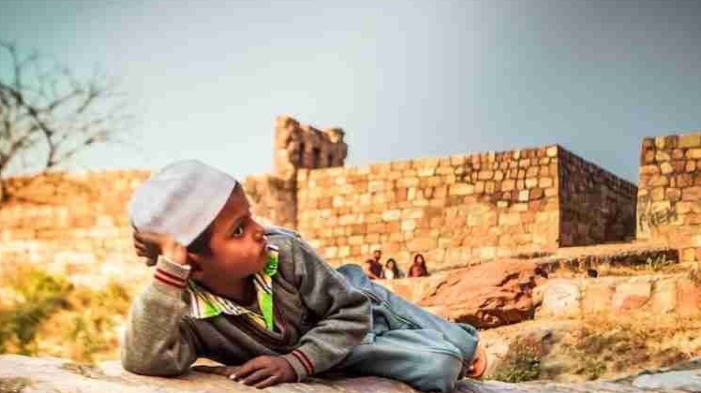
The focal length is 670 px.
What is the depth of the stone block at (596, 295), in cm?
596.9
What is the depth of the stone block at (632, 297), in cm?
589.5
